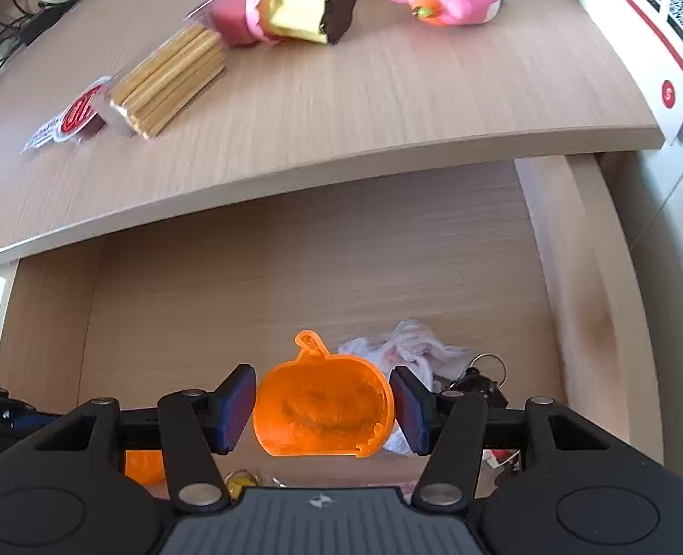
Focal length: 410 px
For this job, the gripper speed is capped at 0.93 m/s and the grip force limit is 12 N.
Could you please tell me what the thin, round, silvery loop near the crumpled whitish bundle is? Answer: A metal ring
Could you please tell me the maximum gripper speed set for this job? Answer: The maximum gripper speed is 0.93 m/s.
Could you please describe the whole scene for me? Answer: A black gripper holds an orange plastic piece over an open wooden drawer that contains a few small items, including a crumpled whitish bundle and a metal ring. On the wooden surface above are a clear packet of tan sticks, a small wrapped item with a red label and some colourful objects.
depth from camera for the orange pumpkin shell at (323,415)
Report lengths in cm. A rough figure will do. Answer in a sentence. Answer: The camera is 12 cm from the orange pumpkin shell at (323,415).
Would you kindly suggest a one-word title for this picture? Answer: Drawer
